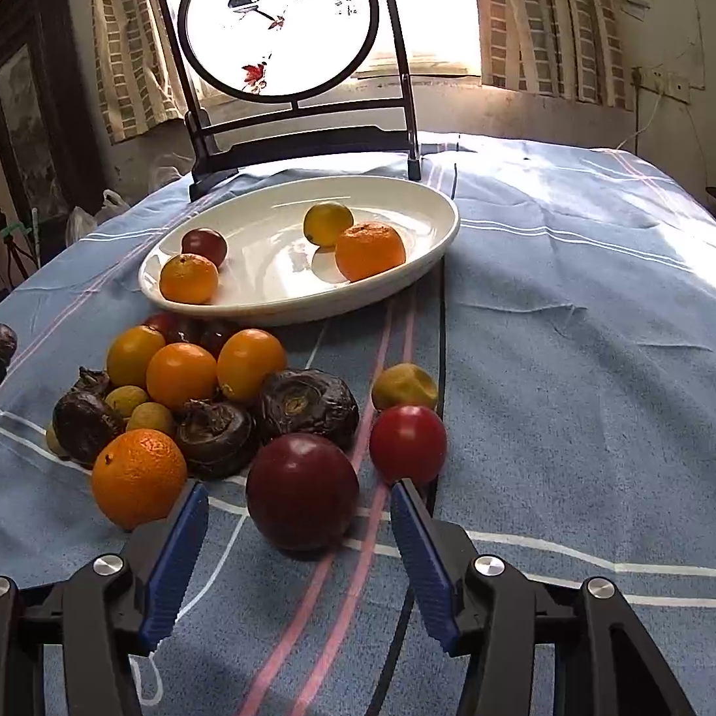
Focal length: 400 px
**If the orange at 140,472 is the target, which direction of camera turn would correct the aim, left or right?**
left

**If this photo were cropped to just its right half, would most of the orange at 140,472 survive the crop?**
no

